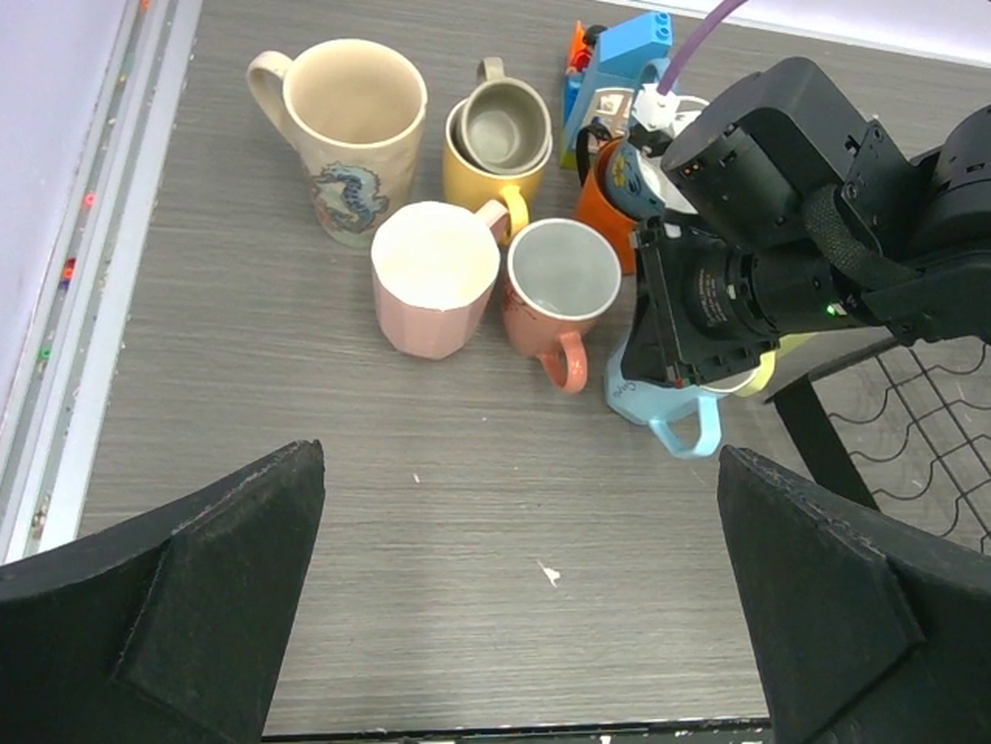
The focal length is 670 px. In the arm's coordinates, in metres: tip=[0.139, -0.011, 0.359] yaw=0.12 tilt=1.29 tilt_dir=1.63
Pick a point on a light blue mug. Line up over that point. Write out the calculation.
Light blue mug: at (648, 403)
Spot straight below the gripper: (426, 600)
Offset right in the image: about 0.152 m
Offset up in the image: about 0.138 m
Image right, in the arm's axes = (cos(yaw), sin(yaw)) = (cos(0.12), sin(0.12)) = (0.993, 0.120)
Image up, in the arm's axes = (-sin(yaw), cos(yaw)) = (-0.120, 0.993)
Move = offset right * image right + offset up * image up = 0.152 * (0.993, 0.120) + 0.138 * (-0.120, 0.993) = (0.134, 0.155) m
Goal = tip + move = (0.139, -0.011) + (0.134, 0.155) = (0.273, 0.144) m
Distance to move = sqrt(0.134^2 + 0.155^2) = 0.205 m
Lined up already (within 0.02 m)? 0.205 >= 0.02, so no
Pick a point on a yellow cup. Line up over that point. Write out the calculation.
Yellow cup: at (474, 186)
Spot straight below the gripper: (426, 600)
Offset right in the image: about 0.012 m
Offset up in the image: about 0.284 m
Image right, in the arm's axes = (cos(yaw), sin(yaw)) = (cos(0.12), sin(0.12)) = (0.993, 0.120)
Image up, in the arm's axes = (-sin(yaw), cos(yaw)) = (-0.120, 0.993)
Move = offset right * image right + offset up * image up = 0.012 * (0.993, 0.120) + 0.284 * (-0.120, 0.993) = (-0.022, 0.283) m
Goal = tip + move = (0.139, -0.011) + (-0.022, 0.283) = (0.117, 0.272) m
Distance to move = sqrt((-0.022)^2 + 0.283^2) = 0.284 m
Lined up already (within 0.02 m)? 0.284 >= 0.02, so no
